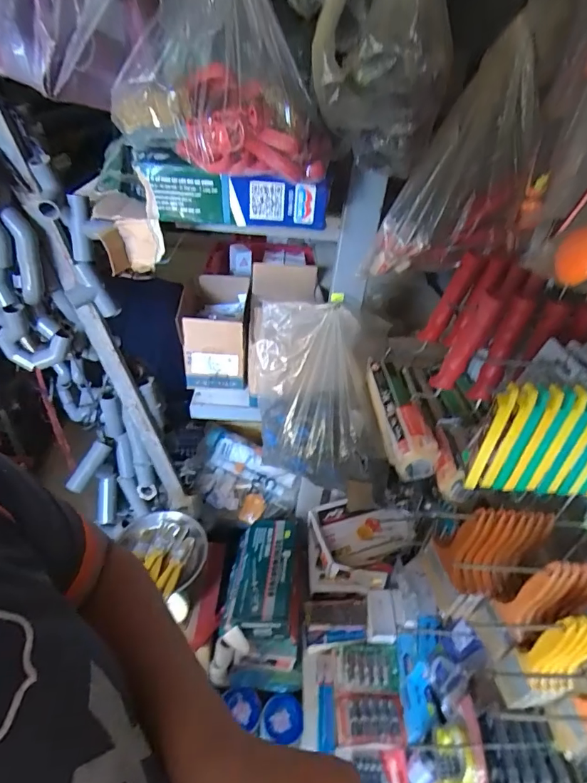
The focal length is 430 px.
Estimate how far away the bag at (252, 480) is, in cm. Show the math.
Endpoints: (197, 462), (295, 506)
Real size ≈ 31.1 cm
Size in pixels = √((295 − 197)² + (506 − 462)²) = 107 px
Depth = focal length × real size / size in pixels = 430 × 31.1 / 107 = 125.0 cm
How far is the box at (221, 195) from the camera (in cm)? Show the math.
Endpoints: (136, 170), (328, 202)
Real size ≈ 27.3 cm
Size in pixels = √((328 − 136)² + (202 − 170)²) = 195 px
Depth = focal length × real size / size in pixels = 430 × 27.3 / 195 = 60.2 cm
